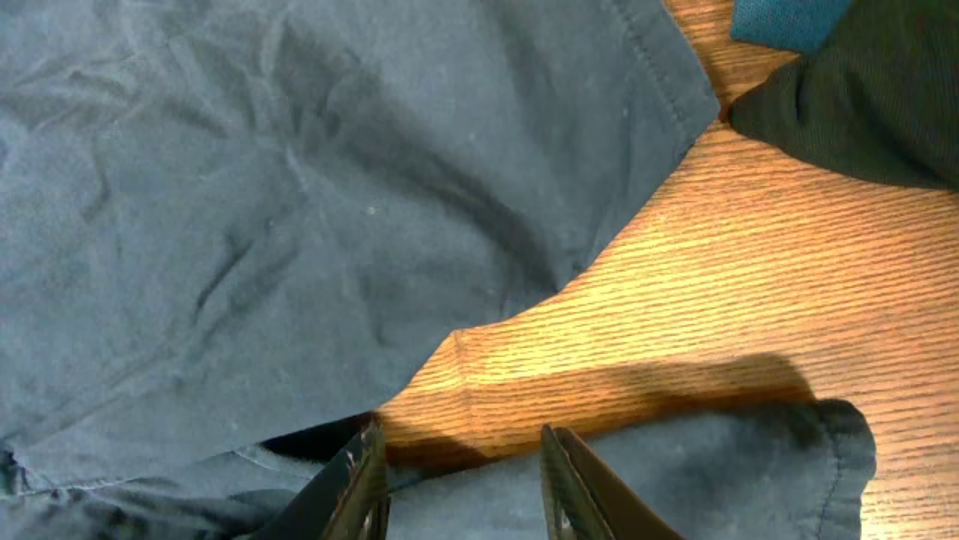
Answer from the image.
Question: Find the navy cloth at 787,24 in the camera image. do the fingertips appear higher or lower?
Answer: lower

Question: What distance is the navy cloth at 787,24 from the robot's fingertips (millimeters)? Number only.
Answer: 163

